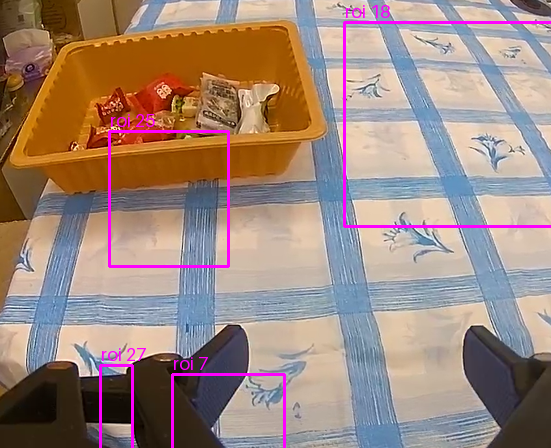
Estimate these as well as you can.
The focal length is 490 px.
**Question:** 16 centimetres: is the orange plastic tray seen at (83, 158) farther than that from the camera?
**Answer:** yes

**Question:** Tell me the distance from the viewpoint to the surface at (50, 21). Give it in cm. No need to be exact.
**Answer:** around 125 centimetres

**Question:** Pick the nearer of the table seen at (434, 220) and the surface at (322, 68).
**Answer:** the table seen at (434, 220)

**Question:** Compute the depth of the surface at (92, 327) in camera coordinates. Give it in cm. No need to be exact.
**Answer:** around 35 centimetres

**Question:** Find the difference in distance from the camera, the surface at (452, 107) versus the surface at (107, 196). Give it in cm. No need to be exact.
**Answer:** around 8 centimetres

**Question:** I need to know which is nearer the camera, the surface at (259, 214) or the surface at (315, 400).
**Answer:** the surface at (315, 400)

